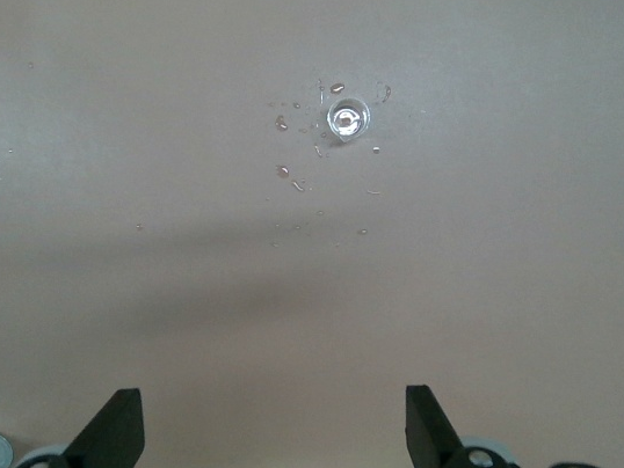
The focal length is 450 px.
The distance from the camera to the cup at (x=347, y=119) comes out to 592 millimeters.
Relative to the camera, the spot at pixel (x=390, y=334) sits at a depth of 644 millimeters.
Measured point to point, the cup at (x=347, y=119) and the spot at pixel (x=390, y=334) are 306 millimeters apart.
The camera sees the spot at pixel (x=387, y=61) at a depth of 577 millimeters.
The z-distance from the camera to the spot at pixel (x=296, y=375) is 660 millimeters.
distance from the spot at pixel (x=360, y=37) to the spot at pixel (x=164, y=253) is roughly 394 millimeters
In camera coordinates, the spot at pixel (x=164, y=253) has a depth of 633 millimeters.
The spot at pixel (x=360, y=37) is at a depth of 573 millimeters.
